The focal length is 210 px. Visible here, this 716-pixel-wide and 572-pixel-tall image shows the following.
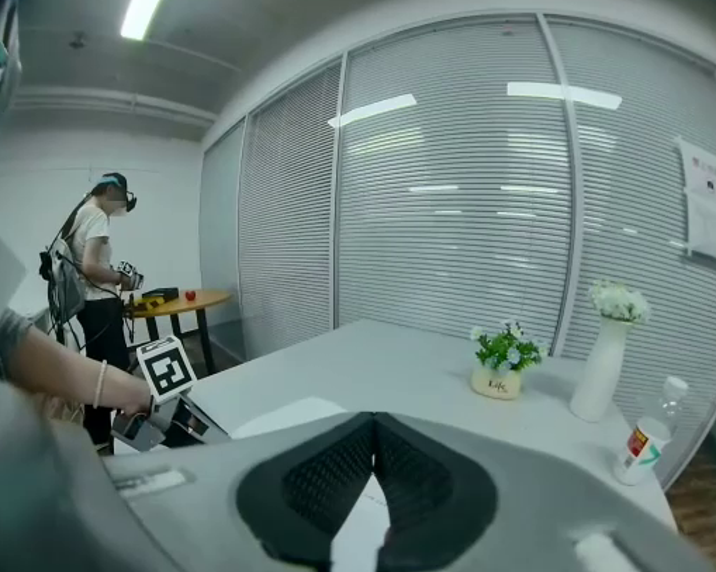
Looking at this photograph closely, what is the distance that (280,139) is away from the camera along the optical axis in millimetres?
1398

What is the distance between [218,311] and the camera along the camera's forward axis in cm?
223.7

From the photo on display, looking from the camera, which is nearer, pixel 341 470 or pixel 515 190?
pixel 341 470

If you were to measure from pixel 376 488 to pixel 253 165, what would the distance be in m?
2.109

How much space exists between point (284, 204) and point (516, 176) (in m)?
1.351

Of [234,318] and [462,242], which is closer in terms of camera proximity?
[462,242]

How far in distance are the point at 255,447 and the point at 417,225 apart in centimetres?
97.6

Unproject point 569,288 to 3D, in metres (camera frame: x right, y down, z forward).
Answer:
(0.775, -0.007, 0.569)

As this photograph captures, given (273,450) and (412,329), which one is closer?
(273,450)

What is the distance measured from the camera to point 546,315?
2.113 feet

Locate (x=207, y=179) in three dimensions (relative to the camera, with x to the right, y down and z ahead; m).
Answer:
(-1.847, -1.328, 2.202)

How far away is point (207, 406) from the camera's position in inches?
14.55

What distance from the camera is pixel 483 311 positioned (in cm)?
78.9

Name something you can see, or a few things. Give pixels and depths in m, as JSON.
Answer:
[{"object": "orange table", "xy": [184, 301], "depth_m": 1.417}]

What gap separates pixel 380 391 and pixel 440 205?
782 mm

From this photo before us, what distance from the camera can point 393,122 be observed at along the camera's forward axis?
934 millimetres

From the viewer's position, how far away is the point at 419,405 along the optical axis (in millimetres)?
406

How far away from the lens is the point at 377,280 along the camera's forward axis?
3.484 feet
